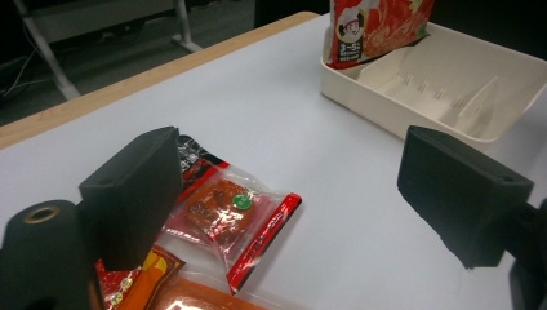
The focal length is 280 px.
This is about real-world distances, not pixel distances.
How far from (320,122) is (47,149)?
0.33 meters

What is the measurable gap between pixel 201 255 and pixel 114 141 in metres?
0.18

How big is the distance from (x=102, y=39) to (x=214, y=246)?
2.17m

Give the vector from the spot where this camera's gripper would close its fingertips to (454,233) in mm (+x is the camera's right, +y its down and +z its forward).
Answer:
(47, 27, -29)

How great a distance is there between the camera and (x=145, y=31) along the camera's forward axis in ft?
6.64

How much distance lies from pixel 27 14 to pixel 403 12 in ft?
5.11

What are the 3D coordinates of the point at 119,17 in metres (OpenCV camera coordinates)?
(-0.846, -0.757, 1.525)

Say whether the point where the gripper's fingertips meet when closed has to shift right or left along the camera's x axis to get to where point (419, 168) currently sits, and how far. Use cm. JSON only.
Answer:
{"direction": "right", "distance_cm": 4.3}

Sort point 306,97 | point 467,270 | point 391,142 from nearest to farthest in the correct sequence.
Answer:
point 467,270 < point 391,142 < point 306,97

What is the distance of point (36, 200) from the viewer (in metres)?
0.27

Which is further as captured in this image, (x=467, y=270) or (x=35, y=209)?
(x=467, y=270)

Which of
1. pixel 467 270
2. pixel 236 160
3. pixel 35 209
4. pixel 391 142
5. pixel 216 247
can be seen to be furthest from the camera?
pixel 391 142

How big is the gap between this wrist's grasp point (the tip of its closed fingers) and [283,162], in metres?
0.21

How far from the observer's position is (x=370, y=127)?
1.203 feet

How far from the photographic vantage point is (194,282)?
8.38 inches

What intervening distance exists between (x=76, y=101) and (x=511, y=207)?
48.3 cm

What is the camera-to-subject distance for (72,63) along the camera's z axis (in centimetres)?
167.8

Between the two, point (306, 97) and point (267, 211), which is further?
point (306, 97)

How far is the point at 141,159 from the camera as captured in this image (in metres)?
0.07

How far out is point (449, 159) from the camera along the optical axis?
0.08m

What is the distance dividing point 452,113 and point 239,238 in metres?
0.35

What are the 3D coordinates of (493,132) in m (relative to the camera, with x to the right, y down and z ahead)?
(0.273, -0.028, 0.344)

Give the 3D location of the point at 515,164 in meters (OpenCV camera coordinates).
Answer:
(0.289, 0.011, 0.331)

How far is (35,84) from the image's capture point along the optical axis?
1516 millimetres

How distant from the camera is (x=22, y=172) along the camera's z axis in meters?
0.29

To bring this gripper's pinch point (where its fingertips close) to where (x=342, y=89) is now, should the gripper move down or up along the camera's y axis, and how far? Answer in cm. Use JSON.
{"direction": "up", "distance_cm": 8.1}

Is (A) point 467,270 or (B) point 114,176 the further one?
(A) point 467,270
